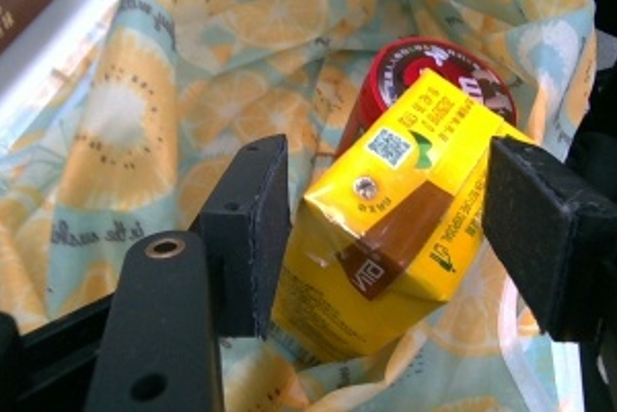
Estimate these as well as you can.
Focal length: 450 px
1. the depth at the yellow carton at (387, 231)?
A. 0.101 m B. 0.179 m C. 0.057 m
A. 0.101 m
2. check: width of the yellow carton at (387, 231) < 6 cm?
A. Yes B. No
A. Yes
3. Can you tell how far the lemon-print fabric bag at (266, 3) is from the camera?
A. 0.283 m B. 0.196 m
B. 0.196 m
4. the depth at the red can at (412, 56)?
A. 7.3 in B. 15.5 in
A. 7.3 in
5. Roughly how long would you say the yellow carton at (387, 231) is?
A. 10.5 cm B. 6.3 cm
A. 10.5 cm
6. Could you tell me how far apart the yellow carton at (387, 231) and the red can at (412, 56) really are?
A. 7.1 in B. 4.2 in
B. 4.2 in
